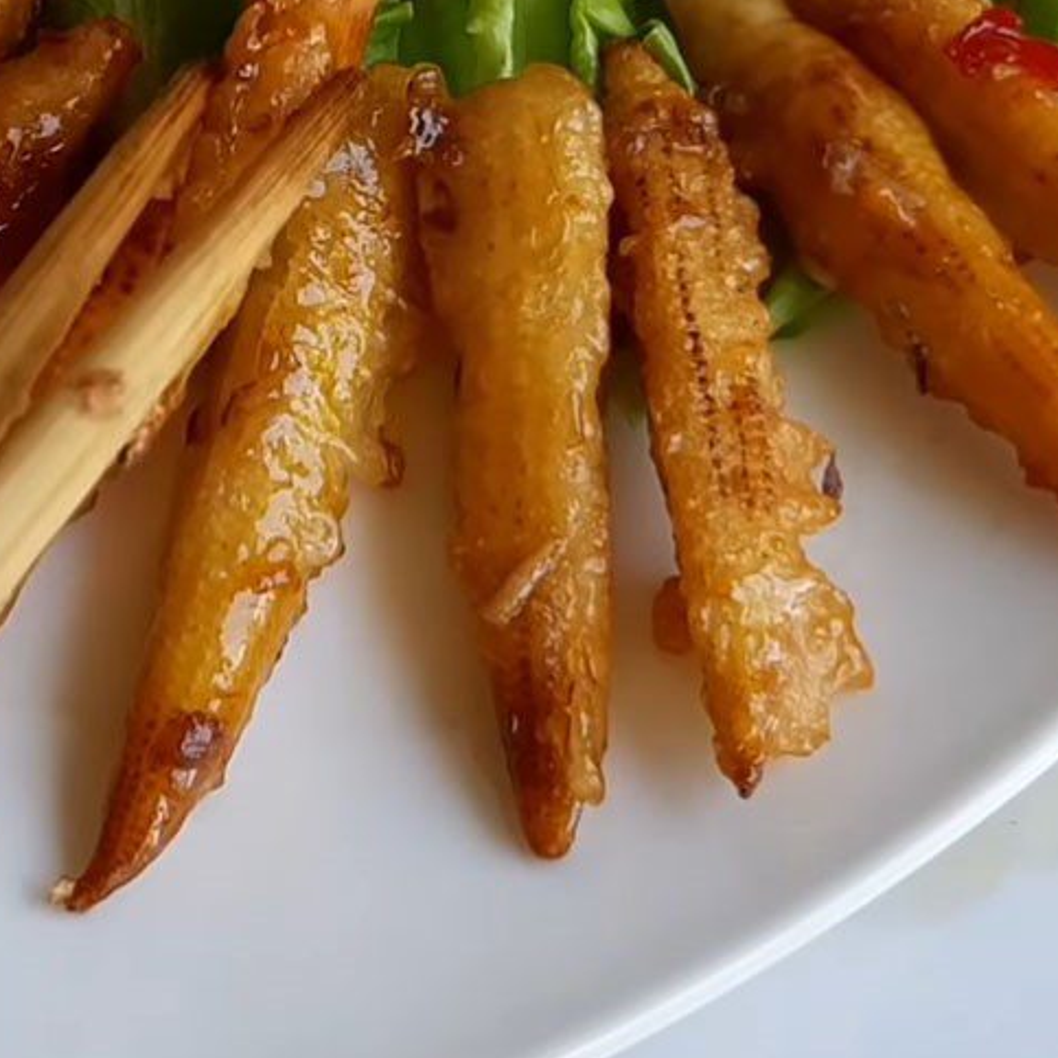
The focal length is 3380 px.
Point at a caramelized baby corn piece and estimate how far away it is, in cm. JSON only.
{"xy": [270, 480], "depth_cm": 36.7}
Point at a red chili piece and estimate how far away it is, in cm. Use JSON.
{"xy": [1008, 51], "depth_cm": 39.7}
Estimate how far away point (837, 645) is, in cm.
36.3
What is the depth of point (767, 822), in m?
0.354
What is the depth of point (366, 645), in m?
0.370
